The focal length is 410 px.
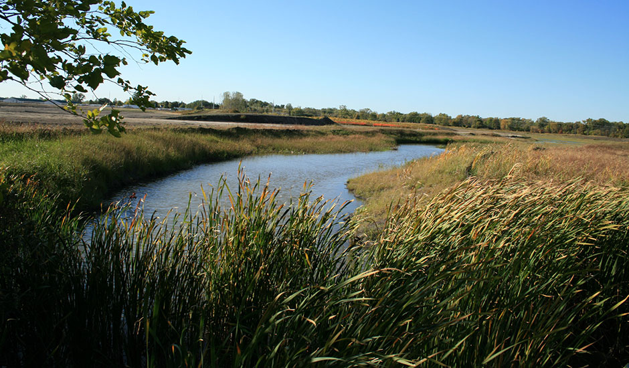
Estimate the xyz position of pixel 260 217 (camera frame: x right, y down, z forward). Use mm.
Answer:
(-416, 261, 3201)

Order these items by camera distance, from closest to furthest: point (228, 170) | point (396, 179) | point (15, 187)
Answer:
point (15, 187)
point (396, 179)
point (228, 170)

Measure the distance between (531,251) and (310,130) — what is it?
113 ft

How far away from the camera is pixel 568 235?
13.0 ft

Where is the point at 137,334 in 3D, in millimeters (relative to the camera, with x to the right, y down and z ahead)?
(-1372, 1170, 3217)

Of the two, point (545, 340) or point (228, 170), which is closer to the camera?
point (545, 340)

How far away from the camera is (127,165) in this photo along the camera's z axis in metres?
14.2

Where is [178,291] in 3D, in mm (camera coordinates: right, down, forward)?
(-1106, 877, 3387)

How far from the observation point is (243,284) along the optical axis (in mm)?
3016

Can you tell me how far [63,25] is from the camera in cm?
300

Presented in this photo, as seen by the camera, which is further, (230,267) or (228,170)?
(228,170)

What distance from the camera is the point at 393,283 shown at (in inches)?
116

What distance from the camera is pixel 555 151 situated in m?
16.5

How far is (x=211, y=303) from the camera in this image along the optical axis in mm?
3033

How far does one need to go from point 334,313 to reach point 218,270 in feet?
3.09

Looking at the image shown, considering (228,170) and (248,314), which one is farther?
(228,170)

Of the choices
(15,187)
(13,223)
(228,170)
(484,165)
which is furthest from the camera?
(228,170)

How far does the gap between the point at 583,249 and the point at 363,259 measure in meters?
2.59

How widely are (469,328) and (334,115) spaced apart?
77.1m

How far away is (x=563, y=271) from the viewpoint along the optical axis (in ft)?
12.1

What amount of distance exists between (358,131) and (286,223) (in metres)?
38.0

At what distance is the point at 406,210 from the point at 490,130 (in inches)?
2821

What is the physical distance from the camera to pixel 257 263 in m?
3.08
